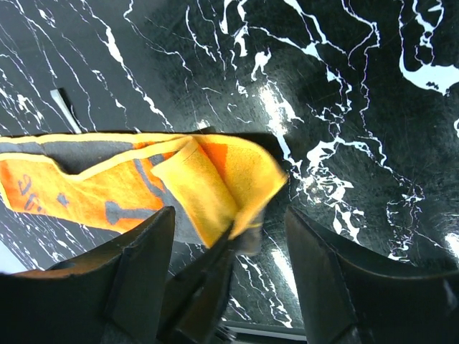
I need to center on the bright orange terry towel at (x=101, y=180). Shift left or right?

left

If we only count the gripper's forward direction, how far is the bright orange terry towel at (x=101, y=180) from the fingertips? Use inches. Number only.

5.1

